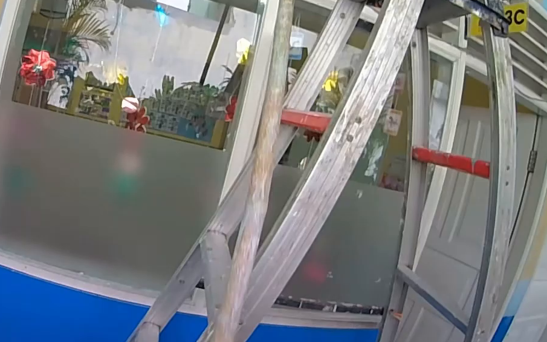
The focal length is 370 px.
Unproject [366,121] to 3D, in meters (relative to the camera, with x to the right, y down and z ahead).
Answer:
(0.122, -0.061, 0.469)

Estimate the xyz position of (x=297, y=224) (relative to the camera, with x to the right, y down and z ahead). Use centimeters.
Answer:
(3.1, 6.6, 46.1)

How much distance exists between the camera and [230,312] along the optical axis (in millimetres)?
340

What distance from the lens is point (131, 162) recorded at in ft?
3.910

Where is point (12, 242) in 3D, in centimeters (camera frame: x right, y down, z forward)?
(-83.5, 26.3, 98.6)

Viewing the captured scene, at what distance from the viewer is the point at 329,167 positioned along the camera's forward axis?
18.24 inches

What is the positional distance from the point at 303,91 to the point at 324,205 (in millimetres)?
350

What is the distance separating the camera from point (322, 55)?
0.745 metres

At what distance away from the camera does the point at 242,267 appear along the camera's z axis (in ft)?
1.164

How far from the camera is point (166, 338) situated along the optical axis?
80.0 centimetres

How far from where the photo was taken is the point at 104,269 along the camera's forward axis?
44.00 inches

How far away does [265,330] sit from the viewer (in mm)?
1286

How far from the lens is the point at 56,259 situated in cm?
104.4
